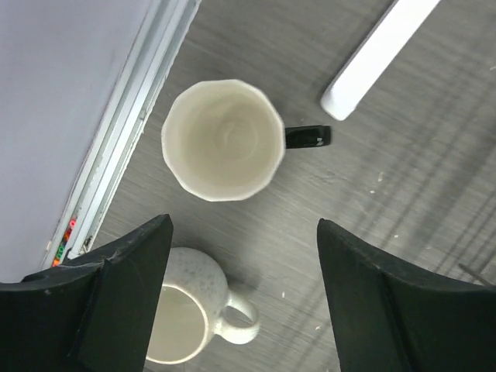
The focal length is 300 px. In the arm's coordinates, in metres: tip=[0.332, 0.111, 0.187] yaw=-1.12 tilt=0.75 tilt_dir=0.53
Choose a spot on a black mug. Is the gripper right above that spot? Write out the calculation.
Black mug: pixel (225, 139)
Where the gripper would land: (250, 200)
Offset right in the image ≈ -0.032 m
Offset up in the image ≈ 0.043 m
Image right, in the arm's axes = (cos(yaw), sin(yaw)) = (cos(-1.12), sin(-1.12)) = (0.436, -0.900)
Image up, in the arm's axes = (-sin(yaw), cos(yaw)) = (0.900, 0.436)
Move = offset right × image right + offset up × image up = -0.032 × (0.436, -0.900) + 0.043 × (0.900, 0.436) = (0.025, 0.048) m
Goal = tip + move = (0.332, 0.111) + (0.025, 0.048) = (0.357, 0.159) m
Distance to move = √(0.025² + 0.048²) = 0.054 m
Lined up (within 0.02 m)? 0.054 ≥ 0.02, so no
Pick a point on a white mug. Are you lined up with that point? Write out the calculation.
White mug: pixel (187, 318)
Where the gripper would land: (250, 200)
Offset right in the image ≈ -0.070 m
Offset up in the image ≈ -0.144 m
Image right, in the arm's axes = (cos(yaw), sin(yaw)) = (cos(-1.12), sin(-1.12)) = (0.436, -0.900)
Image up, in the arm's axes = (-sin(yaw), cos(yaw)) = (0.900, 0.436)
Move = offset right × image right + offset up × image up = -0.070 × (0.436, -0.900) + (-0.144) × (0.900, 0.436) = (-0.160, 0.000) m
Goal = tip + move = (0.332, 0.111) + (-0.160, 0.000) = (0.172, 0.111) m
Distance to move = √((-0.160)² + 0.000²) = 0.160 m
Lined up (within 0.02 m)? 0.160 ≥ 0.02, so no
